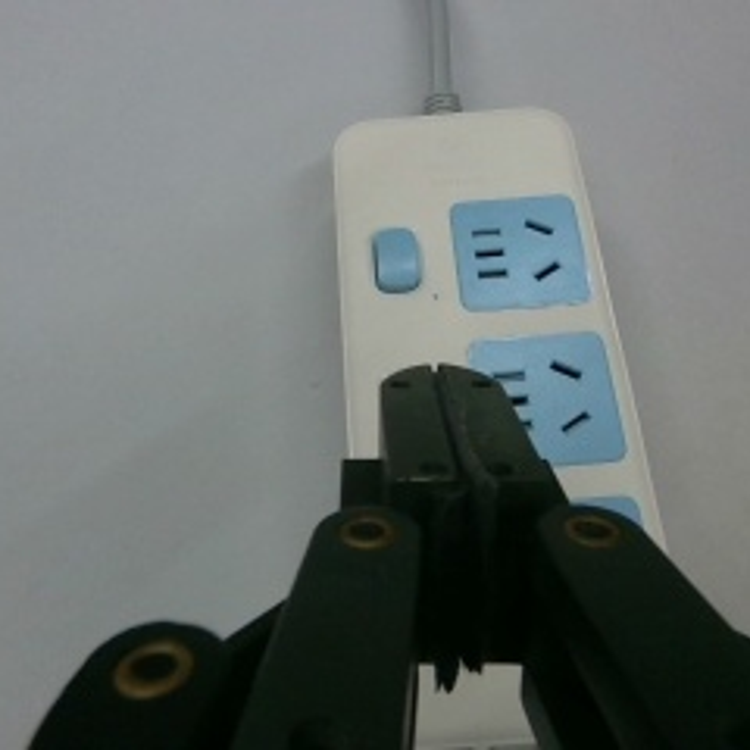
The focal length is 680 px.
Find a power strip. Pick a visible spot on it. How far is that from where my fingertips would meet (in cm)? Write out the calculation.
Where the fingertips would meet: pixel (442, 414), depth ≈ 11.2 cm
Power strip: pixel (470, 254), depth ≈ 18.2 cm
Ahead = object depth − fingertip depth = 18.2 − 11.2 = 7.0 cm
Right of the fingertips ≈ 1.4 cm
Down from the fingertips ≈ -3.9 cm
Straight-line distance = √(ahead² + right² + down²) = √(7.0² + 1.4² + (-3.9)²) = 8.1 cm
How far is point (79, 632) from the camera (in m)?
0.18
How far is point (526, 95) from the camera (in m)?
0.24
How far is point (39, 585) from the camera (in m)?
0.18
